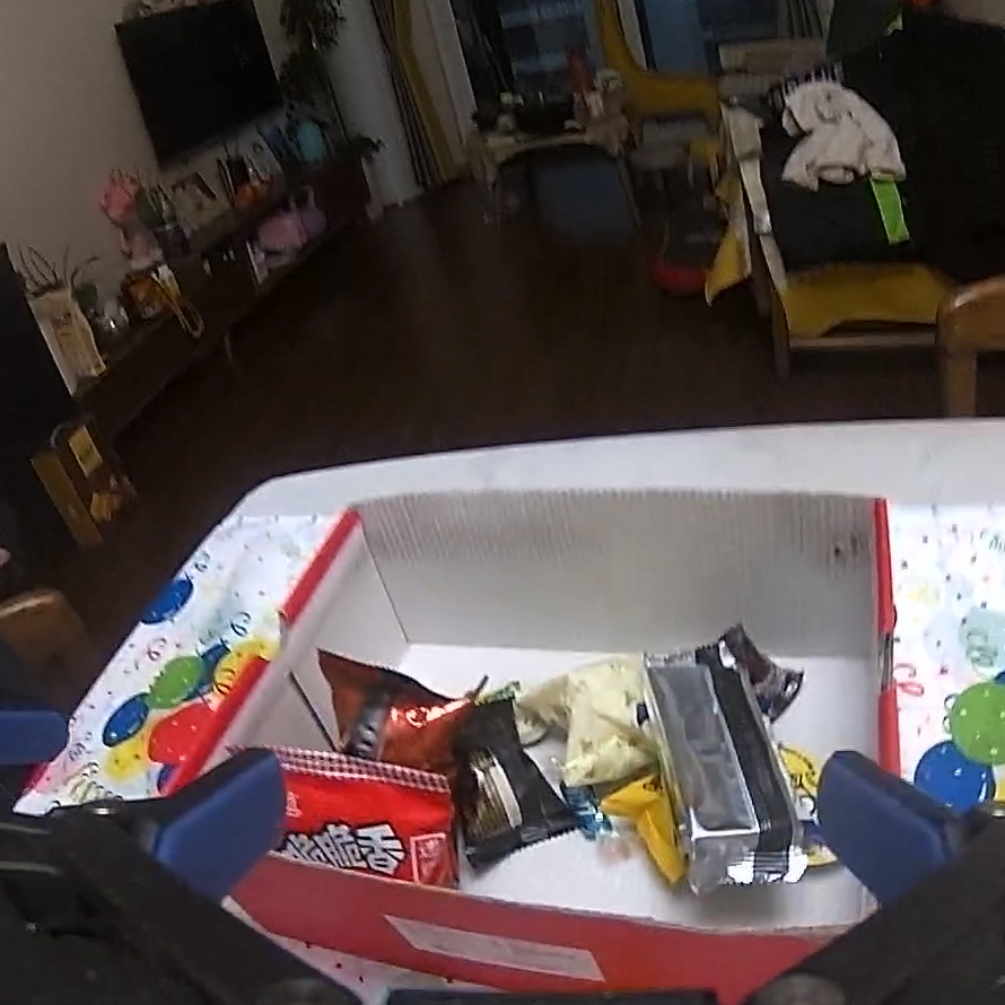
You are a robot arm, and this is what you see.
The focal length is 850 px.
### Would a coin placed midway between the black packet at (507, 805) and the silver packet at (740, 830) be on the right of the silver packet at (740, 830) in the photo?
no

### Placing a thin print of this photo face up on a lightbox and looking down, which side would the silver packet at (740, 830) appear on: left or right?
right

